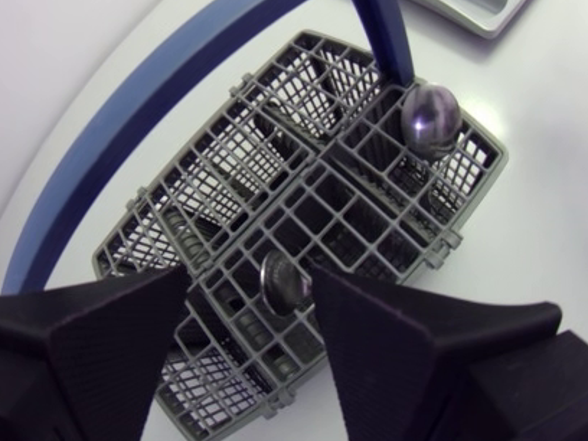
hey which is further back, the spot at [317, 435] or the spot at [402, 131]
[a] the spot at [402, 131]
[b] the spot at [317, 435]
=> b
Could you check if the spot at [313, 211] is closer to the camera than 70mm?
[a] No
[b] Yes
=> a
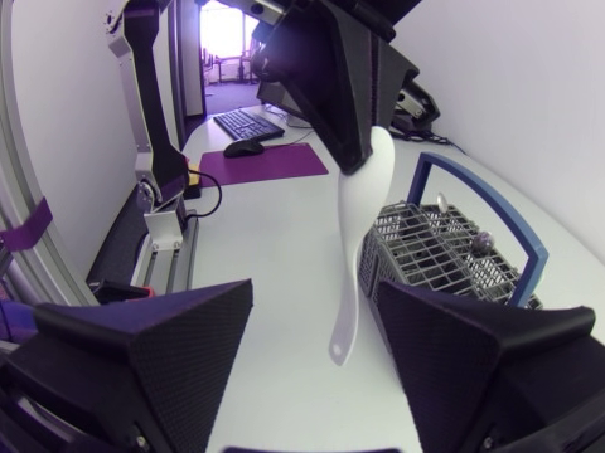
hey which is further back, the spot at [530, 82] or the spot at [513, 179]
[a] the spot at [513, 179]
[b] the spot at [530, 82]
=> a
Could you check if the spot at [226, 38] is closer to the camera than 2100mm?
[a] Yes
[b] No
=> b
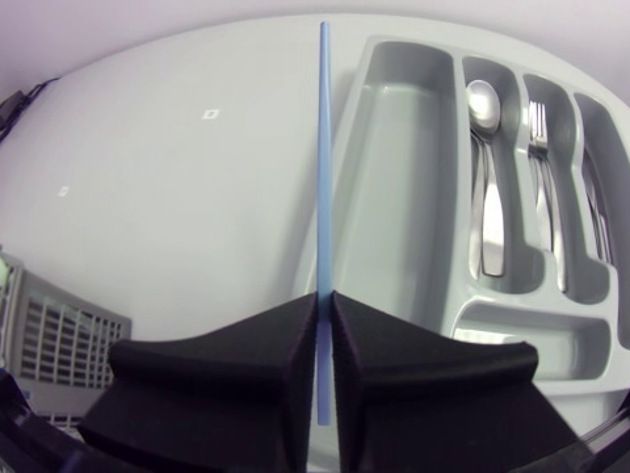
hey which is further back, the spot at [126, 26] or the spot at [505, 135]
[a] the spot at [505, 135]
[b] the spot at [126, 26]
=> b
Could you check if the spot at [505, 317] is closer to the camera than 60mm?
[a] No
[b] Yes
=> a
